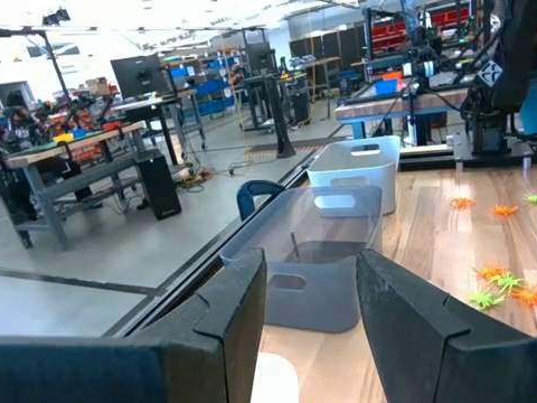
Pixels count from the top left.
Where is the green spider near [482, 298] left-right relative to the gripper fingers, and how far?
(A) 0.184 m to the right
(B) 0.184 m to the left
A
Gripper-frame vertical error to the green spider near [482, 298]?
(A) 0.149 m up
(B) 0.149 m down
B
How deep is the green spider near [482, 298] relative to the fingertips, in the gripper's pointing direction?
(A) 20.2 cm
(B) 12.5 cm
A
